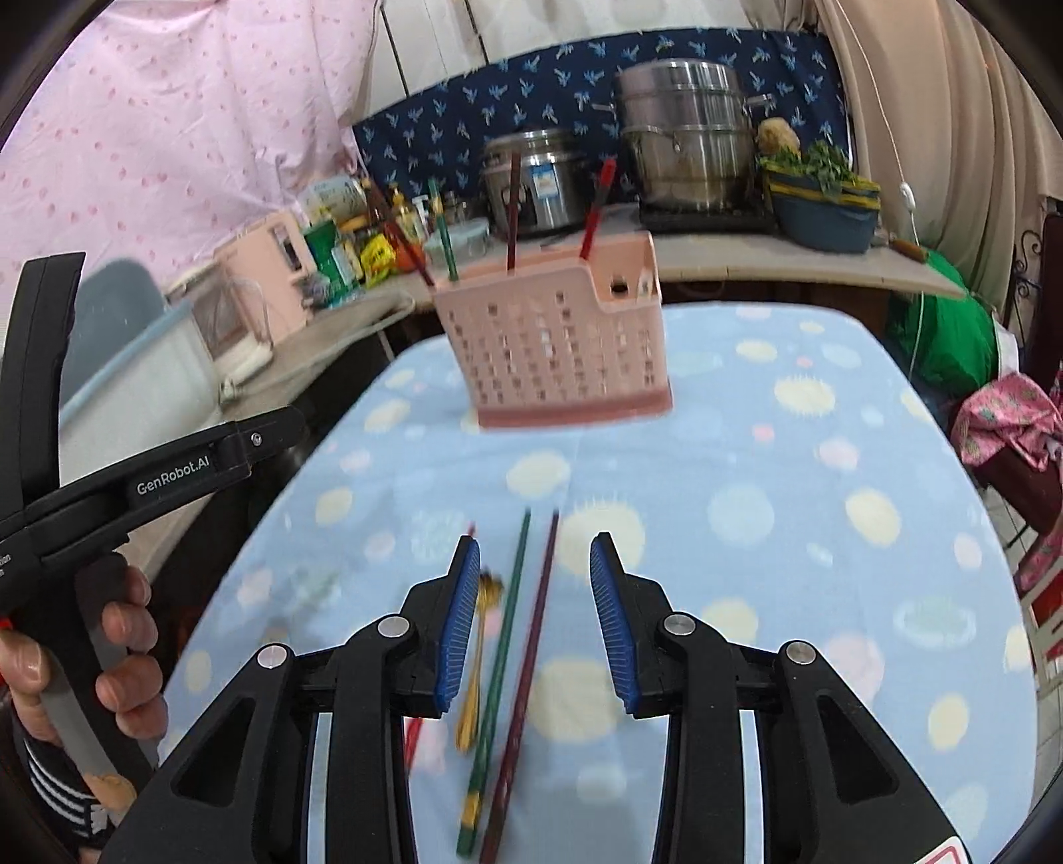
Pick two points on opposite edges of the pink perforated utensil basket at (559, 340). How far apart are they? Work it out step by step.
Real span ≈ 15.8 cm
Edges: (541, 250), (563, 424)
Span in the image = sqrt((563 - 541)^2 + (424 - 250)^2) = 175 px
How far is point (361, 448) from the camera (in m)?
0.432
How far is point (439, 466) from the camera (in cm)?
37.3
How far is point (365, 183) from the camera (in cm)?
92.7
